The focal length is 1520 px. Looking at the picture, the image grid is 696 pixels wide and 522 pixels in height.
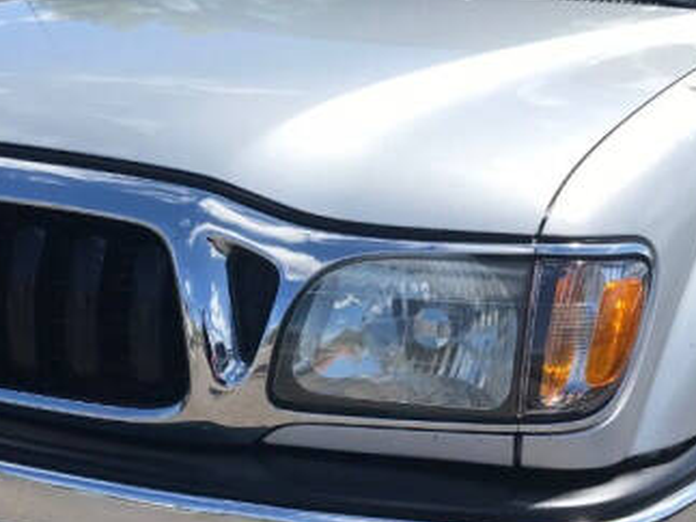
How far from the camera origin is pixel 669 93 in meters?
2.35

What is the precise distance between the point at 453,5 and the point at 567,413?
1.21 metres

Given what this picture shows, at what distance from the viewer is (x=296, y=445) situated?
78.0 inches

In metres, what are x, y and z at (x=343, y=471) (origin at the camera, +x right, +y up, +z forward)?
(-0.01, -0.27, 1.95)

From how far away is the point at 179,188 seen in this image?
2010mm

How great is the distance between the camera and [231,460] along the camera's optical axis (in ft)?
6.46

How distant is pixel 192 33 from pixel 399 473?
105cm

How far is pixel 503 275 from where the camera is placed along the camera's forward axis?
77.0 inches

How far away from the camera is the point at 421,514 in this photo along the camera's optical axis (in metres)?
1.89

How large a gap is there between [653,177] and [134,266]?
0.72 meters

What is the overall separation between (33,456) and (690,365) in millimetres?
897

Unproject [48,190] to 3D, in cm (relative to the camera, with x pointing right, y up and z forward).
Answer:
(-41, 10, 206)

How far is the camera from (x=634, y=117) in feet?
7.30

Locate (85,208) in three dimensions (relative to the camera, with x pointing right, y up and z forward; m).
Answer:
(-0.35, 0.07, 2.03)

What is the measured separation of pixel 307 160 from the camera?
206 cm

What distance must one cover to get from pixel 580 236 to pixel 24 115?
82 centimetres

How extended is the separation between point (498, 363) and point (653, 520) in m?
0.29

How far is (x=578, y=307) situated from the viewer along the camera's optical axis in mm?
1960
